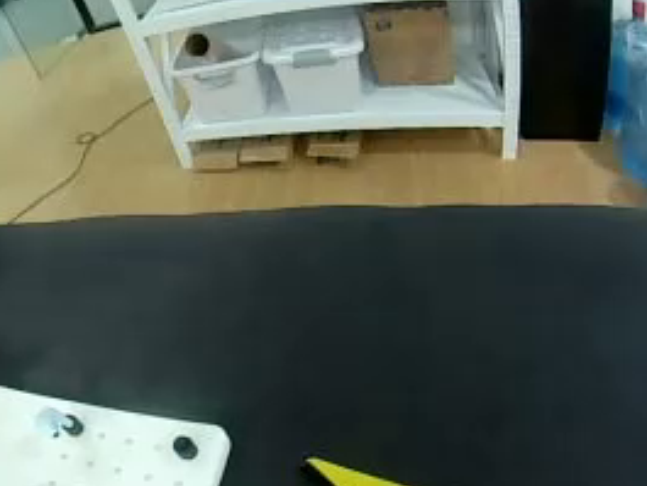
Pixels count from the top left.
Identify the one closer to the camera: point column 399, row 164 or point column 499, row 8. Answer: Point column 499, row 8.
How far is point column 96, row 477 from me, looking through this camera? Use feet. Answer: 0.9 ft.
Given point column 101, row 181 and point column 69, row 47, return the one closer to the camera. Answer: Point column 101, row 181.
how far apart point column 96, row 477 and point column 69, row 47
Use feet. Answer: 11.9 ft.
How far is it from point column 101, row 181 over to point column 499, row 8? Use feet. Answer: 5.2 ft.
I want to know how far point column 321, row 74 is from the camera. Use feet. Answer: 5.1 ft.
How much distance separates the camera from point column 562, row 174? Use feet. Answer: 5.1 ft.
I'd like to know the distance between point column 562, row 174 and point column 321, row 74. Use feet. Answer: 2.8 ft.
